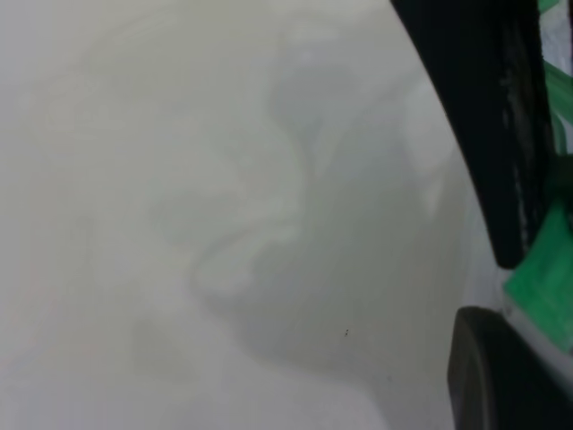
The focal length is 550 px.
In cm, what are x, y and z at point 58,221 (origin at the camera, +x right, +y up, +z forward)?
(-14.6, 0.0, 34.6)

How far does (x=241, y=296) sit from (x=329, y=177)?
0.295 ft

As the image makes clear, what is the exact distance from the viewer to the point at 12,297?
1.058 feet

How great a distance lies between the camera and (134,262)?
1.059 feet

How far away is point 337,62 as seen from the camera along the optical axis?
38.1cm

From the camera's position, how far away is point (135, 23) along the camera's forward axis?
1.422 feet

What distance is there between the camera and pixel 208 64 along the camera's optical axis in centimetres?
39.9

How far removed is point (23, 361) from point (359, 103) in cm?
25.1

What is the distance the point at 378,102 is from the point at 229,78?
0.108 m

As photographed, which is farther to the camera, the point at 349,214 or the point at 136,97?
the point at 136,97

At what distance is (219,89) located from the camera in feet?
1.263

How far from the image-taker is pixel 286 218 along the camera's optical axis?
0.323 m

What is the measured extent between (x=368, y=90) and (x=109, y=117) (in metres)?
0.180

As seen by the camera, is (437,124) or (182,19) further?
(182,19)

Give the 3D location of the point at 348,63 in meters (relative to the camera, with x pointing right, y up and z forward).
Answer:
(0.039, 0.109, 0.379)

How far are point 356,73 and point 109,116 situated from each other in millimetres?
174

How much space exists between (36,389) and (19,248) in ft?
0.303

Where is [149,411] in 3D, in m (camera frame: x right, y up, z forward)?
(-0.071, -0.095, 0.277)

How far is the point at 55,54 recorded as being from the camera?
0.428 m

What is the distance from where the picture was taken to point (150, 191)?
1.141ft

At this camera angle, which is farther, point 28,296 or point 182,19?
point 182,19
